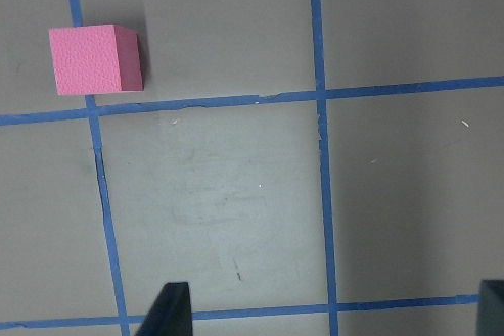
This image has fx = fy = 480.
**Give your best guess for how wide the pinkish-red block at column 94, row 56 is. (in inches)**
I'd put it at 3.0in.

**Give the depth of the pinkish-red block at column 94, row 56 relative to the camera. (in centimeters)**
Around 43.2cm.

